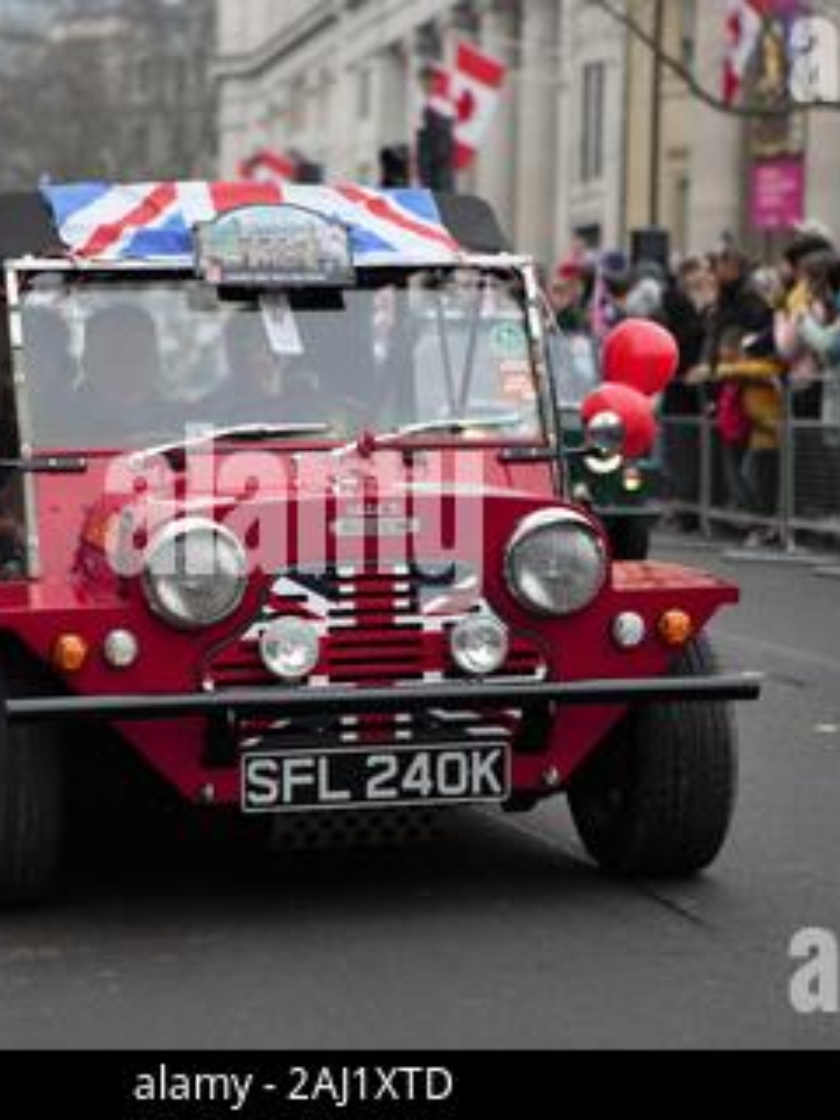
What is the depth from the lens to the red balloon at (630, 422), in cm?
1000.0
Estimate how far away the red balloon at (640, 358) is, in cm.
973.4
